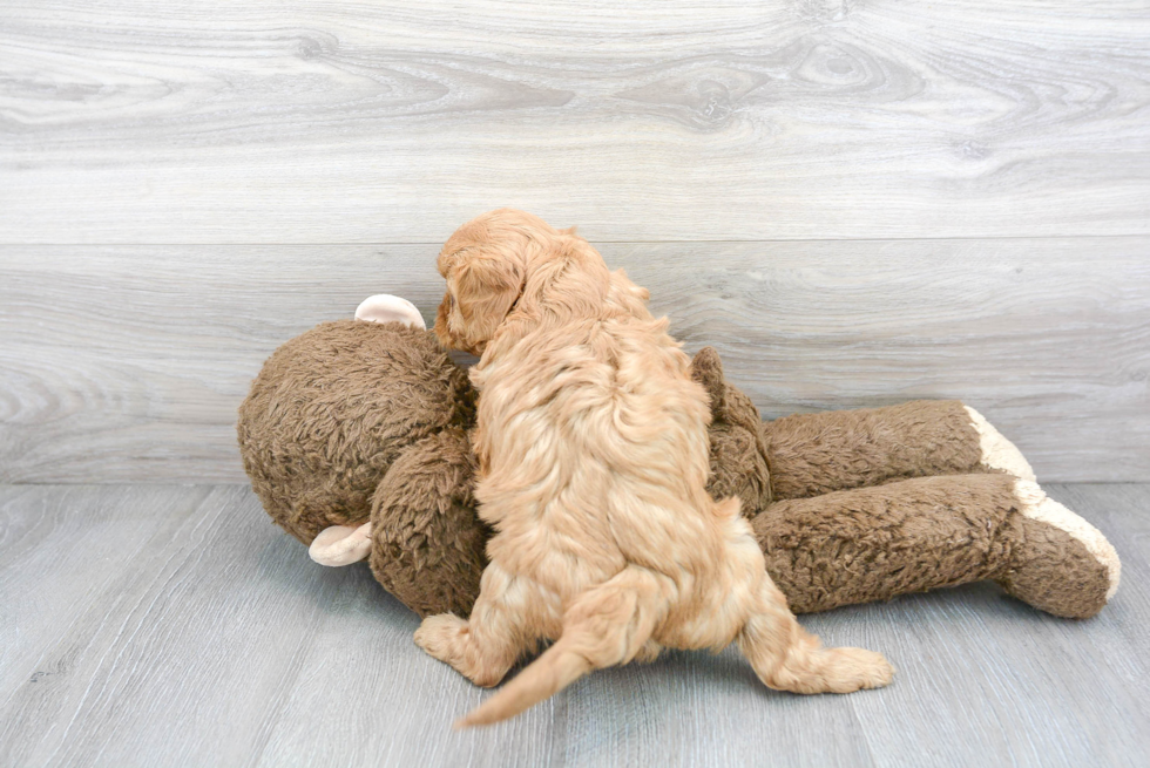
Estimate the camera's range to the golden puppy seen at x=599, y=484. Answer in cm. 61.2
